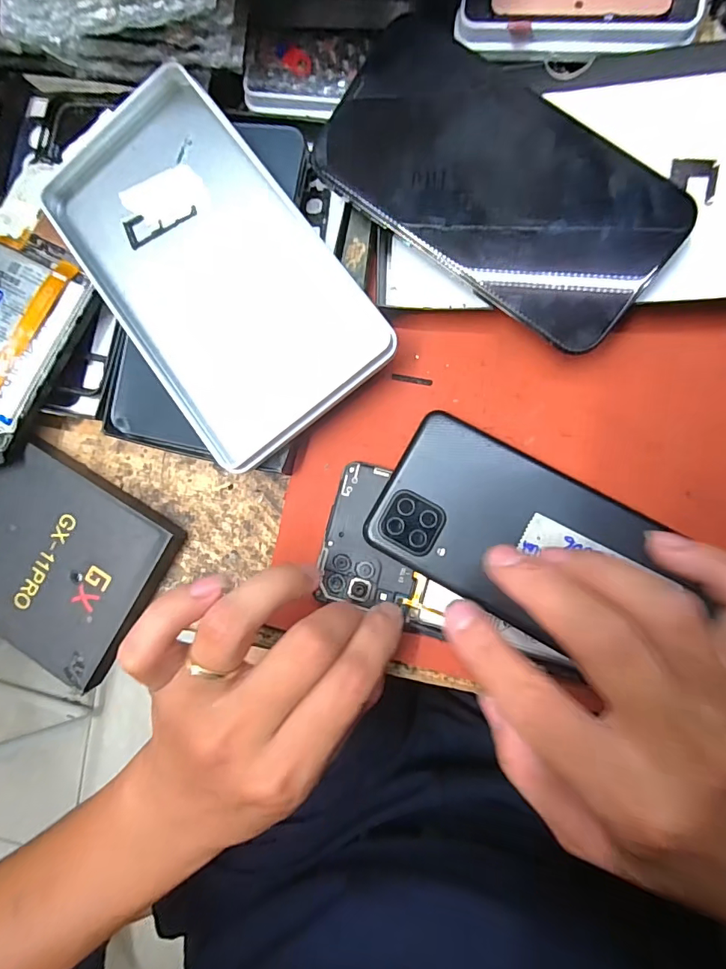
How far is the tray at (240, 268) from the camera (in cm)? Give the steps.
Edges: (97, 132), (322, 417)
Actual size across the view ≈ 18.2 cm
Apparent size = sqrt((322 - 97)^2 + (417 - 132)^2) = 363 px
Focal length ≈ 470 px
Distance from the camera = focal length * actual size / apparent size = 470 * 18.2 / 363 = 23.6 cm
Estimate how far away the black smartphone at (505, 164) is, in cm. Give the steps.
Edges: (353, 81), (645, 284)
Actual size across the view ≈ 15.5 cm
Apparent size = sqrt((645 - 353)^2 + (284 - 81)^2) = 356 px
Distance from the camera = focal length * actual size / apparent size = 470 * 15.5 / 356 = 20.5 cm
